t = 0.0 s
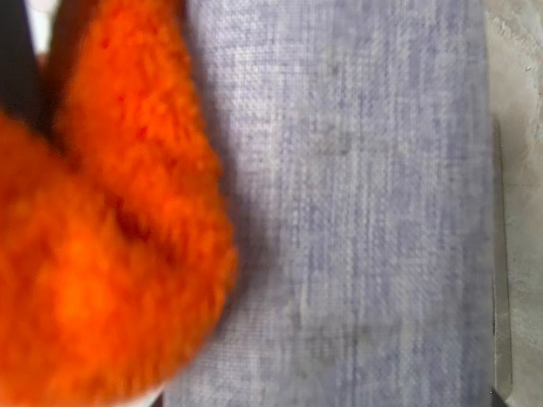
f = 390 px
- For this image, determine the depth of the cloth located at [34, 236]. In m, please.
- 0.058m
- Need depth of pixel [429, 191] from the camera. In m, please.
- 0.062m
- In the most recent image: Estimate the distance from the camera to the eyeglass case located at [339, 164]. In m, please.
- 0.061m
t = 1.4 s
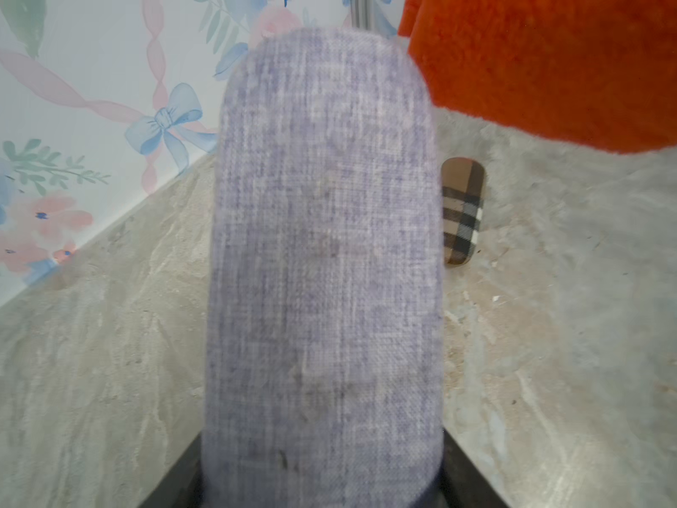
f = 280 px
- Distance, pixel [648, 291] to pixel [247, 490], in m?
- 0.422m
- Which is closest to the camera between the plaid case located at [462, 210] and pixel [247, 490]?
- pixel [247, 490]
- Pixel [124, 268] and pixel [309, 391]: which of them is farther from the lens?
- pixel [124, 268]
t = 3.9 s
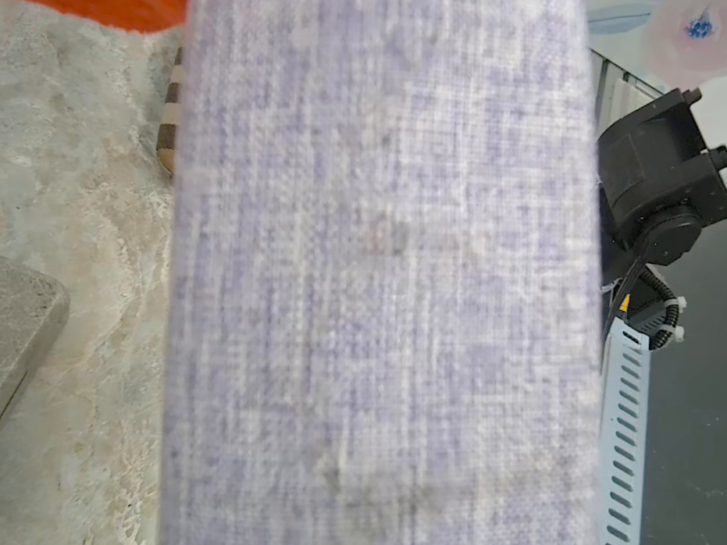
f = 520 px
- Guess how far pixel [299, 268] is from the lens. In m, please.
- 0.065m
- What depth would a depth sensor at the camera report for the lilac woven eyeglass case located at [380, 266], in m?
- 0.064m
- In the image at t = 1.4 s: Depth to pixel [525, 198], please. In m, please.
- 0.394m
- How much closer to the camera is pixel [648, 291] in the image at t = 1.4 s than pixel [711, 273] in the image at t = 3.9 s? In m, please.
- 0.197m
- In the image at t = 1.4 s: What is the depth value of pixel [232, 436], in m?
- 0.062m
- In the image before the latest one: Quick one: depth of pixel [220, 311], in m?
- 0.065m
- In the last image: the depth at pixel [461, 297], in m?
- 0.066m
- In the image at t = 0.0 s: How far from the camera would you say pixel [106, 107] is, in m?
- 0.062m
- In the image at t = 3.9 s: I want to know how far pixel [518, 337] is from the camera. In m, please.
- 0.067m
